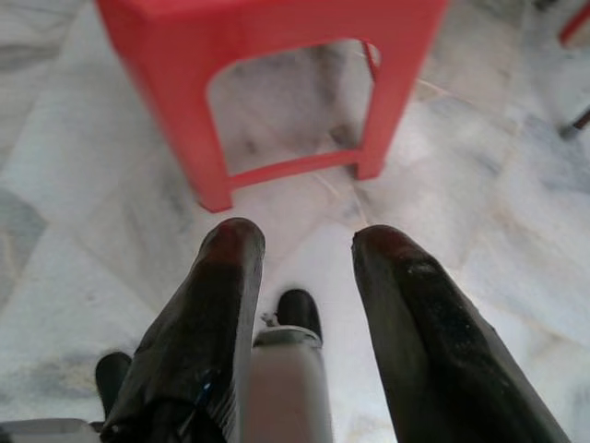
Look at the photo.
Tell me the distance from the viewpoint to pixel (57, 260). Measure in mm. ~676 mm
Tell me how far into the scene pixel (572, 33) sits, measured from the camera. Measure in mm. ~457 mm
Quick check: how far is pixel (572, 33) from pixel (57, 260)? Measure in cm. ~86.1 cm
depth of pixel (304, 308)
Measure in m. ~0.628 m
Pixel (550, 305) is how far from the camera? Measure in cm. ~66.6 cm
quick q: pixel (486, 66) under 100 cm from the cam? yes
